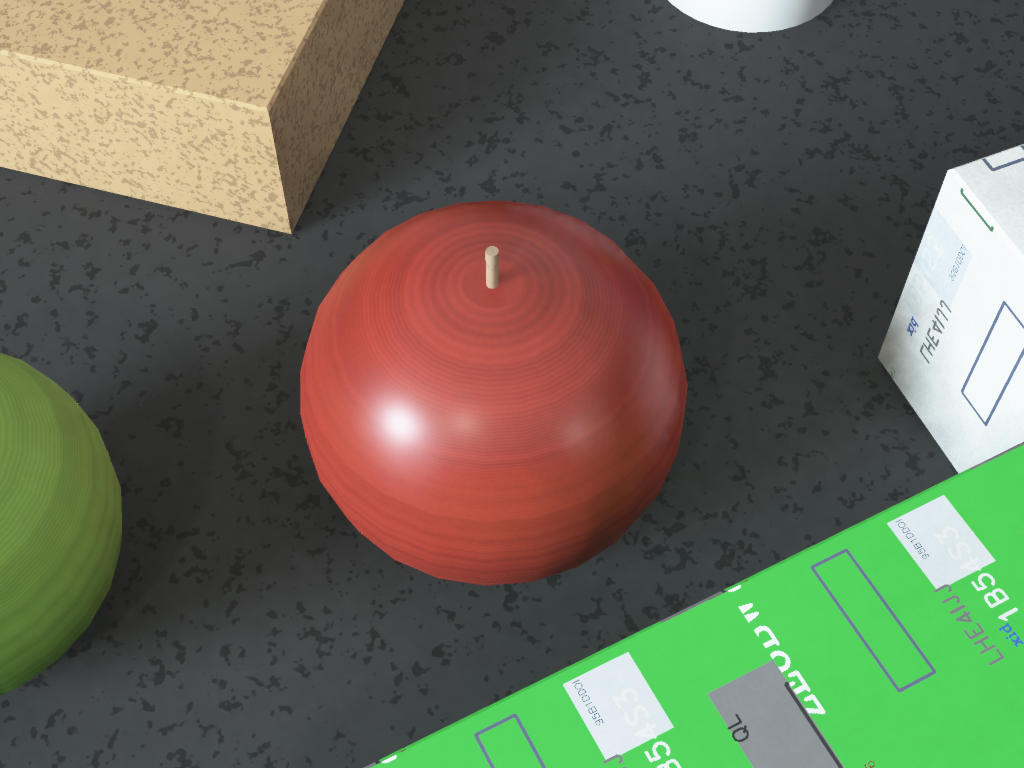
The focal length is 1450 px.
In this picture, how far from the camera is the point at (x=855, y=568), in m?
About 0.266 m.
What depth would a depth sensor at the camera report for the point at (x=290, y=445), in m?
About 0.357 m.
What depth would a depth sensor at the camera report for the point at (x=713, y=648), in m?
About 0.257 m.
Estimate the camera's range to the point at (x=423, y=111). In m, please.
About 0.421 m.
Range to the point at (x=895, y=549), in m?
About 0.268 m.
